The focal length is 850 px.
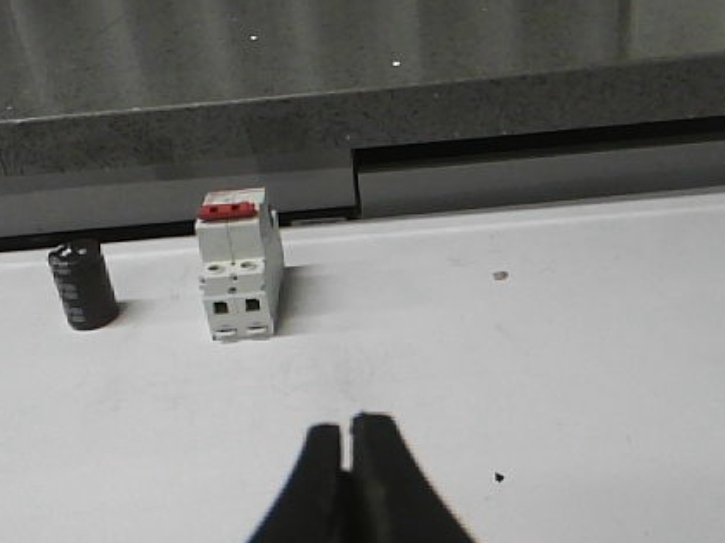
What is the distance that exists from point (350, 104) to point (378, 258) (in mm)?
98

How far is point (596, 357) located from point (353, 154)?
0.23 meters

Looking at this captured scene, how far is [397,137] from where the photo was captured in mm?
543

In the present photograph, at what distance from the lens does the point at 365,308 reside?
485mm

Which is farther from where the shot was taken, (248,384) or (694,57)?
(694,57)

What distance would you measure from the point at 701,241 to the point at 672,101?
0.289ft

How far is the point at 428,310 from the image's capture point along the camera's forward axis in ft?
1.57

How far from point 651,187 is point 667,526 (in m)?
0.30

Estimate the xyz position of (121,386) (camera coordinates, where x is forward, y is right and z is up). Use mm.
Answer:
(443, -125, -60)

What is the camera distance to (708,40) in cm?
53.8

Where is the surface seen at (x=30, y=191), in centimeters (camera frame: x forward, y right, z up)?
(58.2, -22.8, 5.5)

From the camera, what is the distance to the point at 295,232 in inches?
22.71

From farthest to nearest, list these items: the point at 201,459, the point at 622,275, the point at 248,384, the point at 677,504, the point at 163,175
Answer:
the point at 163,175, the point at 622,275, the point at 248,384, the point at 201,459, the point at 677,504

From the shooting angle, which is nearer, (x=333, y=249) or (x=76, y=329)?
(x=76, y=329)

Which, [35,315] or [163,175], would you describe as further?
[163,175]

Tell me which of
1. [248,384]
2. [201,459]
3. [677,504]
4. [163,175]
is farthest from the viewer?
[163,175]

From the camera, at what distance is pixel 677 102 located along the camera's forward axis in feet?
1.73

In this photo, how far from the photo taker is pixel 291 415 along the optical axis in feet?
1.34

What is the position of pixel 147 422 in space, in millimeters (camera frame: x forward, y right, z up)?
(416, -105, -74)

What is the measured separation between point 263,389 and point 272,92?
0.681ft

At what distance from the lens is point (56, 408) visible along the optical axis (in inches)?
17.02

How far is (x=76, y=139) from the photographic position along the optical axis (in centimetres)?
54.8

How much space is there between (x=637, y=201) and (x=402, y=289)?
18.1 centimetres
